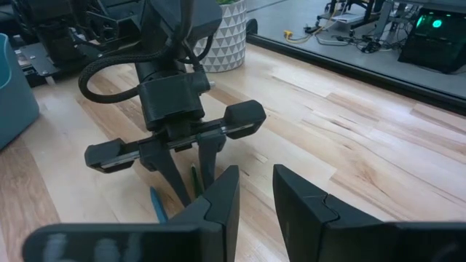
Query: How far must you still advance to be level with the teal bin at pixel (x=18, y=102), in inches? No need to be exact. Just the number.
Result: 9
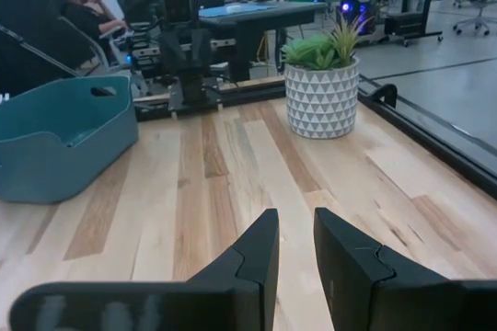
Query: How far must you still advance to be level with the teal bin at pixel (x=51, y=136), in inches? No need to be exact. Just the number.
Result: 11
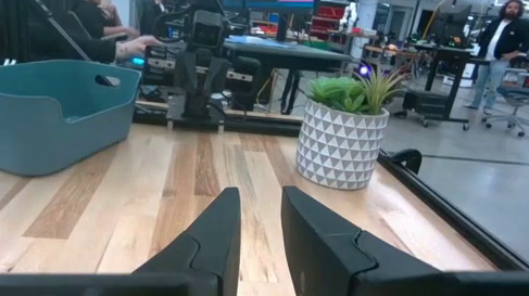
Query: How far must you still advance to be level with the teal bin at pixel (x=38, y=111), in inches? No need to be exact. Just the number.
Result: 13
